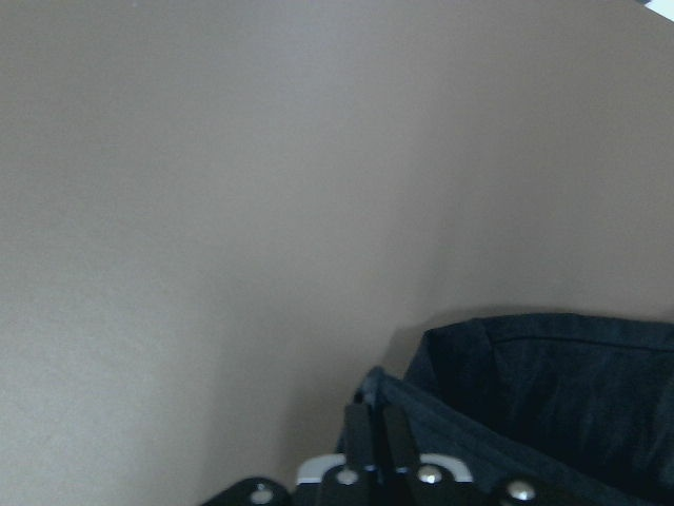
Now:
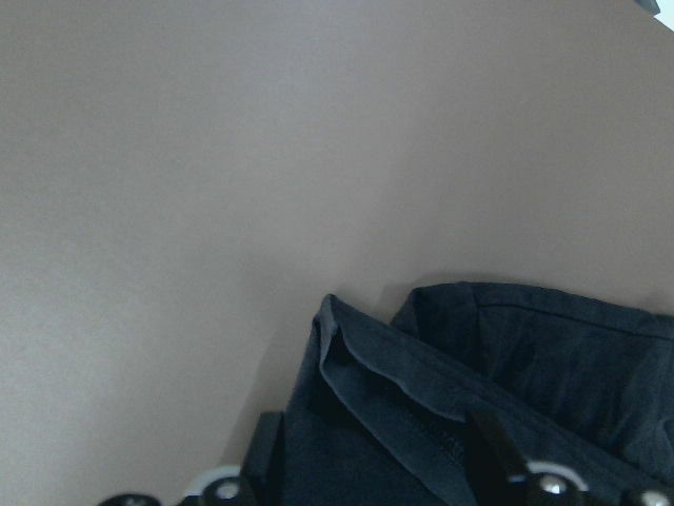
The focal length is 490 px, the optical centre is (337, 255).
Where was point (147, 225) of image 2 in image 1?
[165, 300]
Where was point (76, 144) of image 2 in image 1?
[87, 229]
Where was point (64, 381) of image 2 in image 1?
[102, 469]
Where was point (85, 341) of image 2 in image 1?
[118, 426]
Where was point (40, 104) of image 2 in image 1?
[48, 194]
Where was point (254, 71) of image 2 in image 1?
[252, 128]
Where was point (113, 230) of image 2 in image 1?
[132, 311]
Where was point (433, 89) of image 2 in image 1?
[434, 119]
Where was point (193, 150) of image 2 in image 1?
[201, 218]
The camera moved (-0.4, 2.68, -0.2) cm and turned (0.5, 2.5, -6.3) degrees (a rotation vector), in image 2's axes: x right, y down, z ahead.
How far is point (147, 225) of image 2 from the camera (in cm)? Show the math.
In image 1: (165, 300)
Lens distortion: small
With the camera's turn undone = (165, 300) rotated by (-0.5, -2.5, 6.3) degrees = (136, 284)
Shift in y = 284 − 225 = 59 px
Pixels from centre = 284 − 255 = 29 px
Depth = (focal length × move down − pixels from centre × move ahead) / shift = (490 × 2.68 − 29 × (-0.2)) / 59 = (1313.2 − (-5.8)) / 59 = 1319 / 59 = 22.4 cm
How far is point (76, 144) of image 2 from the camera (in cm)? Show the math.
In image 1: (87, 229)
Lens distortion: small
With the camera's turn undone = (87, 229) rotated by (-0.5, -2.5, 6.3) degrees = (64, 204)
Shift in y = 204 − 144 = 60 px
Pixels from centre = 204 − 255 = -51 px
Depth = (focal length × move down − pixels from centre × move ahead) / shift = (490 × 2.68 − (-51) × (-0.2)) / 60 = (1313.2 − 10.2) / 60 = 1303 / 60 = 21.7 cm
